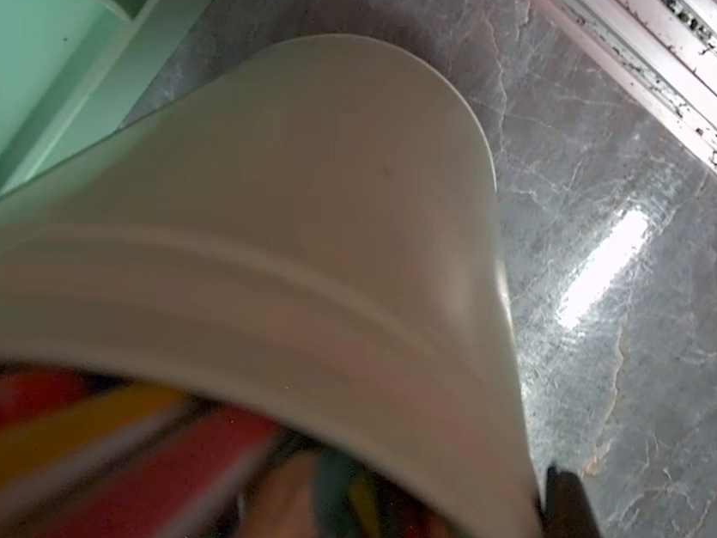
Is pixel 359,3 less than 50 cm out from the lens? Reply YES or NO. YES.
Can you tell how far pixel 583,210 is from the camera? Looks like 24.1 cm.
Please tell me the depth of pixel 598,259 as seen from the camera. 24.7 cm from the camera.
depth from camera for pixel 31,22 Around 19.3 cm.
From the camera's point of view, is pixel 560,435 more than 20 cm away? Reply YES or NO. YES.
